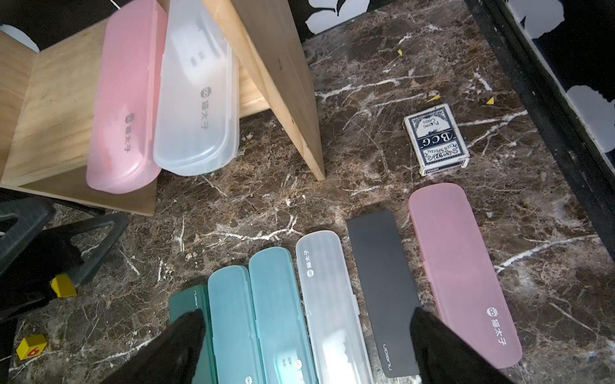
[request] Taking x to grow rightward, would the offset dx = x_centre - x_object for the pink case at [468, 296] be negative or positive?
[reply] negative
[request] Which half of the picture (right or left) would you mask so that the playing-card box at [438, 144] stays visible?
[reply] left
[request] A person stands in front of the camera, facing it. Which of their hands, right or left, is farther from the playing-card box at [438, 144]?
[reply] right
